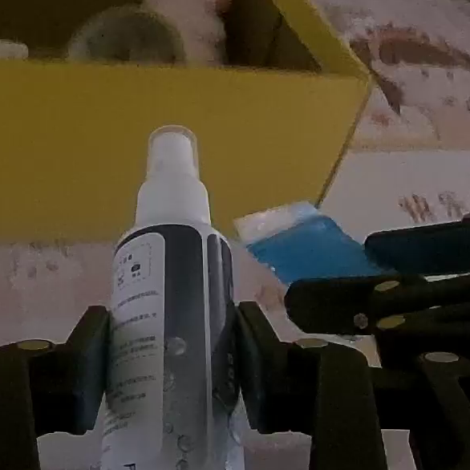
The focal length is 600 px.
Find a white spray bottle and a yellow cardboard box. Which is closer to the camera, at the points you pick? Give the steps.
White spray bottle: pixel (172, 286), depth ≈ 13.7 cm
Yellow cardboard box: pixel (96, 150), depth ≈ 28.6 cm
Compare the depths: 13.7 < 28.6
Closer: white spray bottle
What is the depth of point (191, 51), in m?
0.41
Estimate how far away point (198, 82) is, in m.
0.27
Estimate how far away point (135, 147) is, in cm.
29.0
